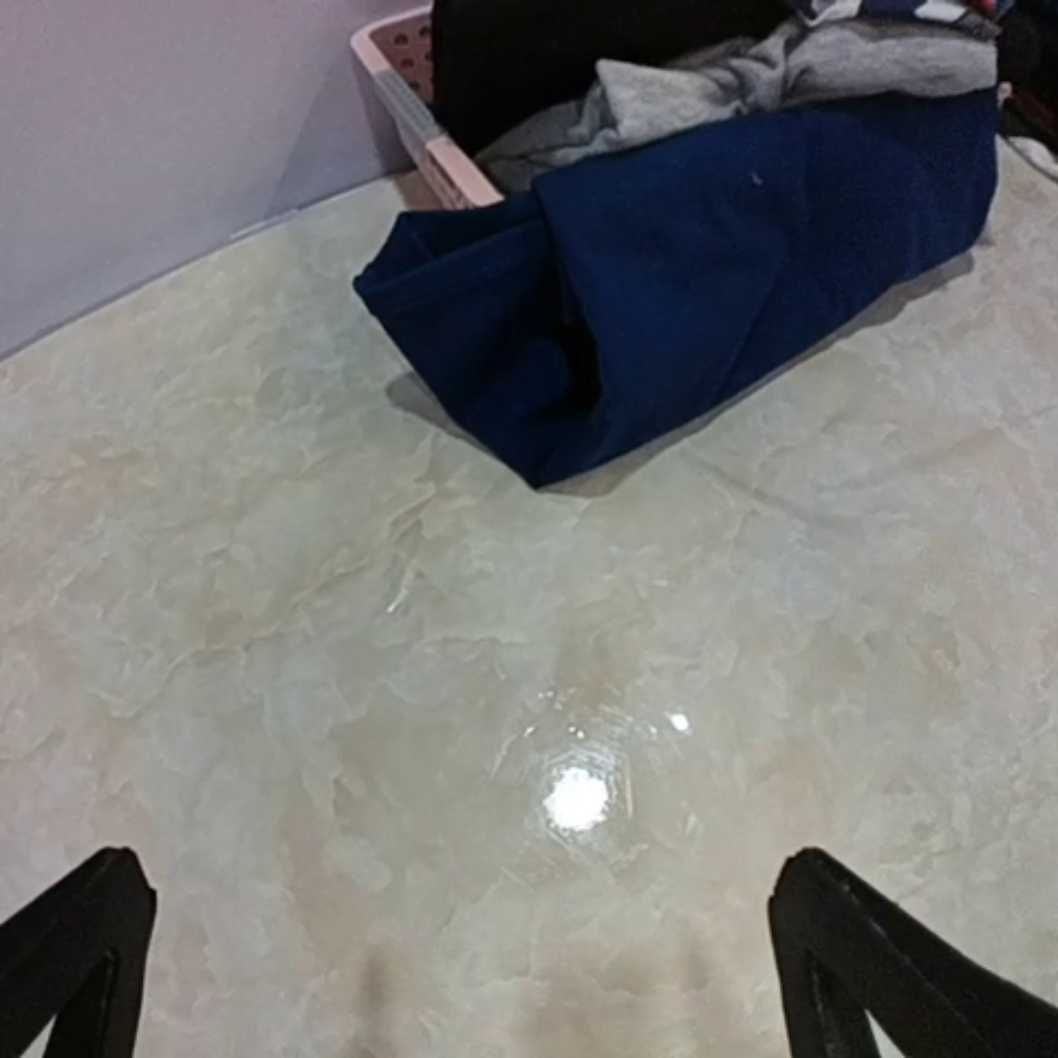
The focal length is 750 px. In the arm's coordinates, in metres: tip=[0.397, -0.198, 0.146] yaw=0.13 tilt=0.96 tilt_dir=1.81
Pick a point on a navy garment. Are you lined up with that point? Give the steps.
Navy garment: pixel (587, 314)
Going straight down, the gripper lands at: (525, 905)
Error right in the picture: about 0.031 m
Error up in the picture: about 0.175 m
Picture right, in the arm's axes = (cos(yaw), sin(yaw)) = (cos(0.13), sin(0.13)) = (0.992, 0.130)
Picture up, in the arm's axes = (-sin(yaw), cos(yaw)) = (-0.130, 0.992)
Move = error right * picture right + error up * picture up = 0.031 * (0.992, 0.130) + 0.175 * (-0.130, 0.992) = (0.008, 0.178) m
New position = tip + move = (0.397, -0.198) + (0.008, 0.178) = (0.405, -0.020) m
Distance to move = sqrt(0.008^2 + 0.178^2) = 0.178 m
Lined up (within 0.02 m)? 0.178 >= 0.02, so no
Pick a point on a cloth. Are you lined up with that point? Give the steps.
Cloth: pixel (843, 60)
Going straight down, the gripper lands at: (525, 905)
Error right in the picture: about 0.143 m
Error up in the picture: about 0.262 m
Picture right, in the arm's axes = (cos(yaw), sin(yaw)) = (cos(0.13), sin(0.13)) = (0.992, 0.130)
Picture up, in the arm's axes = (-sin(yaw), cos(yaw)) = (-0.130, 0.992)
Move = error right * picture right + error up * picture up = 0.143 * (0.992, 0.130) + 0.262 * (-0.130, 0.992) = (0.108, 0.278) m
New position = tip + move = (0.397, -0.198) + (0.108, 0.278) = (0.505, 0.080) m
Distance to move = sqrt(0.108^2 + 0.278^2) = 0.298 m
Lined up (within 0.02 m)? 0.298 >= 0.02, so no
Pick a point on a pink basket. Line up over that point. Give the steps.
Pink basket: pixel (391, 49)
Going straight down, the gripper lands at: (525, 905)
Error right in the picture: about -0.047 m
Error up in the picture: about 0.381 m
Picture right, in the arm's axes = (cos(yaw), sin(yaw)) = (cos(0.13), sin(0.13)) = (0.992, 0.130)
Picture up, in the arm's axes = (-sin(yaw), cos(yaw)) = (-0.130, 0.992)
Move = error right * picture right + error up * picture up = -0.047 * (0.992, 0.130) + 0.381 * (-0.130, 0.992) = (-0.096, 0.372) m
New position = tip + move = (0.397, -0.198) + (-0.096, 0.372) = (0.301, 0.174) m
Distance to move = sqrt((-0.096)^2 + 0.372^2) = 0.384 m
Already lined up (within 0.02 m)? 0.384 >= 0.02, so no
